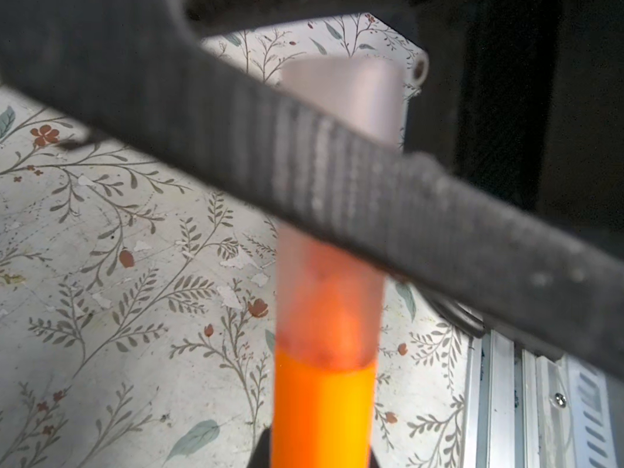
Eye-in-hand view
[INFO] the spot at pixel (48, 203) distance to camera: 224 millimetres.
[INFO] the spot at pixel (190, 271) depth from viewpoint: 237 millimetres.
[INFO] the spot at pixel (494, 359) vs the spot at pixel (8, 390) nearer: The spot at pixel (8, 390).
